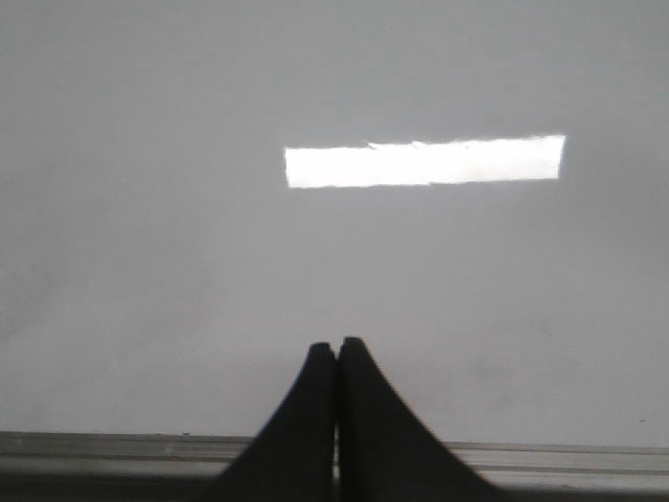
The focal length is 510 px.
Q: Estimate the distance between the camera and point x=416, y=178. Tell me briefly.
A: Around 11.2 in.
Q: What's the depth to point x=214, y=347? Tell me briefly.
A: Roughly 10.3 in from the viewpoint.
Q: distance camera point x=408, y=281
Tell me briefly.
A: About 10.5 in.
Q: Are the camera and point x=129, y=268 more than 6.1 in apart? Yes or no?
A: Yes.
Q: Kindly provide the distance between point x=408, y=281 and point x=609, y=116. Tell me briefly.
A: Just about 5.8 in.
Q: Distance of point x=129, y=268 relative to point x=131, y=174? Tell me briefly.
A: Estimated: 2.2 in.
Q: Tell me the distance between point x=214, y=347 and point x=478, y=92. Tell me briefly.
A: They're about 8.0 in apart.
Q: Give me the depth of point x=609, y=116. Tell me briefly.
A: Somewhere near 11.3 in.
